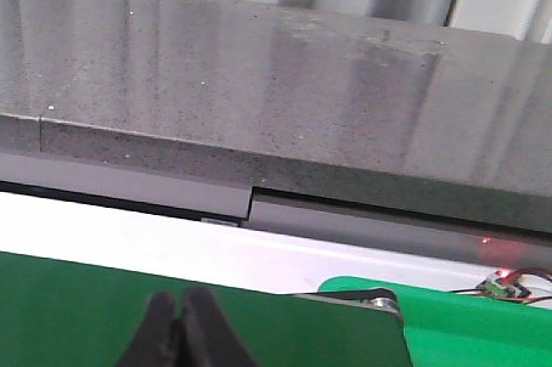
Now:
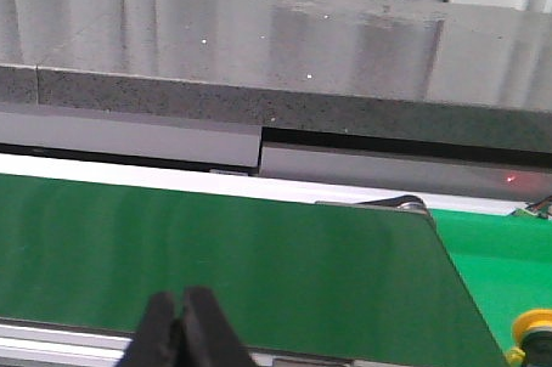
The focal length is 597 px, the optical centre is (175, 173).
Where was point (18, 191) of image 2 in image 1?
[19, 274]
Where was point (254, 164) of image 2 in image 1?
[244, 215]
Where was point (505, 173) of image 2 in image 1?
[482, 238]
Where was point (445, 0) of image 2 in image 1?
[447, 21]
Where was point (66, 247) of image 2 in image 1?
[61, 346]
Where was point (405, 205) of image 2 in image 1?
[378, 301]
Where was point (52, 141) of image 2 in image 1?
[52, 183]
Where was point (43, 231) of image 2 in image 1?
[40, 326]
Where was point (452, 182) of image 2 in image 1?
[429, 246]
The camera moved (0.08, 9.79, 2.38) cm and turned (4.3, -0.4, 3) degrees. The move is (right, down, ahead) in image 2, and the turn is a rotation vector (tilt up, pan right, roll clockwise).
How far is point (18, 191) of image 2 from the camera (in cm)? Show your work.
Match in image 1: (19, 274)
Lens distortion: small
With the camera's turn undone = (19, 274) rotated by (-4.3, 0.4, -3) degrees = (28, 329)
Shift in y = 329 - 191 = 138 px
Pixels from centre = 329 - 173 = 156 px
Depth = (focal length * move down - pixels from centre * move ahead) / shift = (597 * 9.79 - 156 * 2.38) / 138 = (5844.63 - 371.28) / 138 = 5473.35 / 138 = 39.7 cm
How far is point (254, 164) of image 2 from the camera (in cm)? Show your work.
Match in image 1: (244, 215)
Lens distortion: small
With the camera's turn undone = (244, 215) rotated by (-4.3, 0.4, -3) degrees = (252, 257)
Shift in y = 257 - 164 = 93 px
Pixels from centre = 257 - 173 = 84 px
Depth = (focal length * move down - pixels from centre * move ahead) / shift = (597 * 9.79 - 84 * 2.38) / 93 = (5844.63 - 199.92) / 93 = 5644.71 / 93 = 60.7 cm
